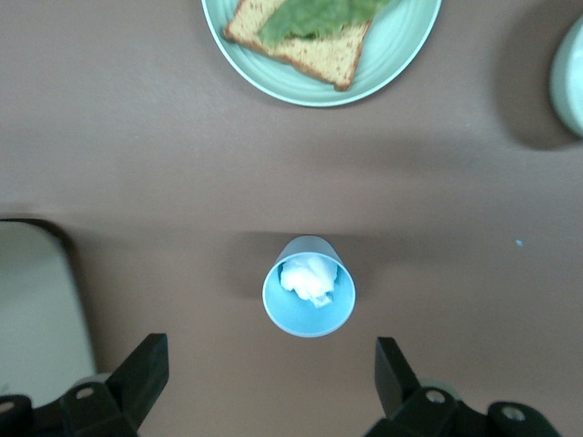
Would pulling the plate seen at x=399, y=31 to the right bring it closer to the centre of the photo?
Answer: no
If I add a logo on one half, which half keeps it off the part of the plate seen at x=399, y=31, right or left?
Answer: left
